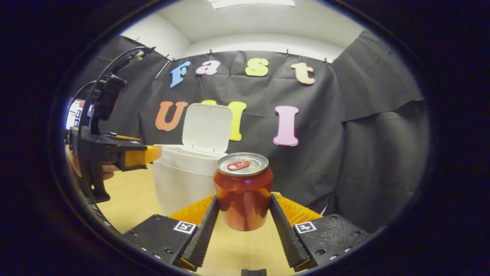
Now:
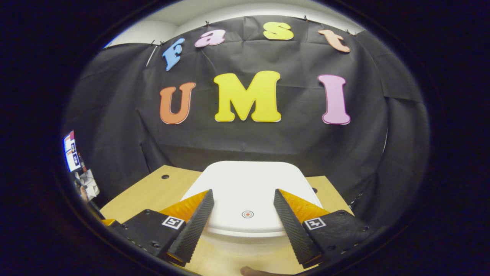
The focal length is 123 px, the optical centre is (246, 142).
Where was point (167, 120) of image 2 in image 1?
[159, 126]
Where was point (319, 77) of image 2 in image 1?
[276, 108]
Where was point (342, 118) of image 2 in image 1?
[290, 141]
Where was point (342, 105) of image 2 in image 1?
[291, 130]
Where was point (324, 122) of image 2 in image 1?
[274, 143]
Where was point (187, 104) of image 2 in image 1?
[177, 117]
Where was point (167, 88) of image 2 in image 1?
[166, 101]
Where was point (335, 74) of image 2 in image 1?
[291, 105]
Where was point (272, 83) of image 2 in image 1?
[239, 111]
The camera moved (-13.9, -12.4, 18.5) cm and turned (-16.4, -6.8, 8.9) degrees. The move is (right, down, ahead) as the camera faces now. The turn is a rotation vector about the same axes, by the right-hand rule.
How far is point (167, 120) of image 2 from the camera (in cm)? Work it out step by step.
In image 1: (159, 126)
Lens distortion: too large to triangulate
Estimated depth ≈ 68.9 cm
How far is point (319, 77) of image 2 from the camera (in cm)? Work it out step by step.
In image 1: (276, 108)
Lens distortion: too large to triangulate
Estimated depth ≈ 46.0 cm
